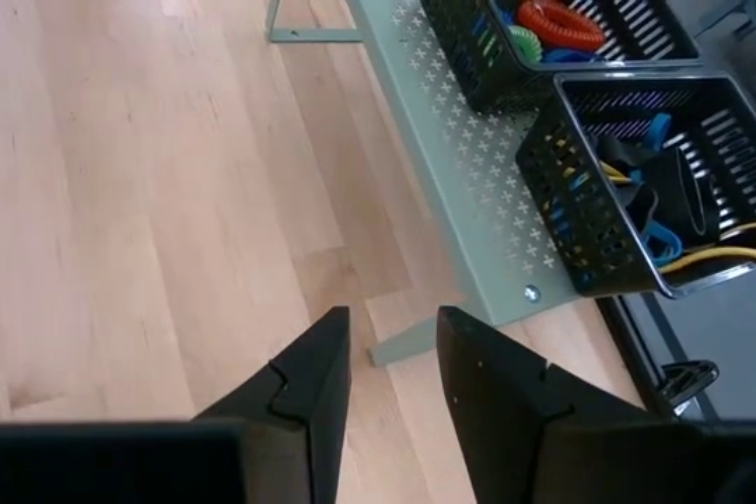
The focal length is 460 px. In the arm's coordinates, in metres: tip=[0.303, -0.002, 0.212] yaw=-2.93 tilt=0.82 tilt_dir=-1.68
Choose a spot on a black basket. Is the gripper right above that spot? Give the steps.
Black basket: at (602, 104)
Where the gripper would land: (263, 403)
Gap right in the picture ≈ 0.146 m
Gap up in the picture ≈ 0.145 m
Picture right, in the arm's axes = (cos(yaw), sin(yaw)) = (cos(-2.93), sin(-2.93)) = (-0.978, -0.210)
Picture up, in the arm's axes = (-sin(yaw), cos(yaw)) = (0.210, -0.978)
Move = gap right × picture right + gap up × picture up = 0.146 × (-0.978, -0.210) + 0.145 × (0.210, -0.978) = (-0.112, -0.172) m
Target = tip + move = (0.303, -0.002) + (-0.112, -0.172) = (0.191, -0.174) m
Distance to move = √((-0.112)² + (-0.172)²) = 0.205 m
Lined up (within 0.02 m)? 0.205 ≥ 0.02, so no
